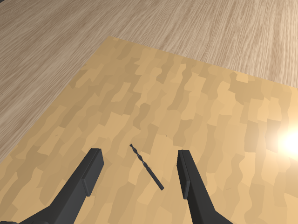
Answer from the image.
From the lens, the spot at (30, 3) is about 35.4 cm away.
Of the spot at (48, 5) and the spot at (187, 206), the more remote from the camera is the spot at (48, 5).
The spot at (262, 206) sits 14.6 cm from the camera.
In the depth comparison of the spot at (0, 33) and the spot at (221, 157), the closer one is the spot at (221, 157).
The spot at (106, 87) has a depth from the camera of 22.4 cm.
